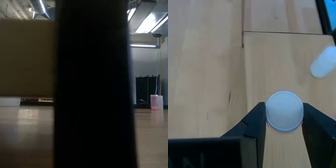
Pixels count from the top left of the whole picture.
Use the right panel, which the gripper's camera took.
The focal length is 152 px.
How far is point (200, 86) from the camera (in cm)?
28.9
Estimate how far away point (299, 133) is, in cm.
24.9
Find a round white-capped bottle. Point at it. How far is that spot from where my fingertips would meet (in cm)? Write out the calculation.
Where the fingertips would meet: at (285, 111), depth ≈ 11.0 cm
Round white-capped bottle: at (283, 110), depth ≈ 10.1 cm
Ahead = object depth - fingertip depth = 10.1 - 11.0 = -0.9 cm
Right of the fingertips ≈ -0.2 cm
Down from the fingertips ≈ -0.2 cm
Total distance = √(ahead² + right² + down²) = √((-0.9)² + (-0.2)² + (-0.2)²) = 0.9 cm
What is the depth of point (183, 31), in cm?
32.3
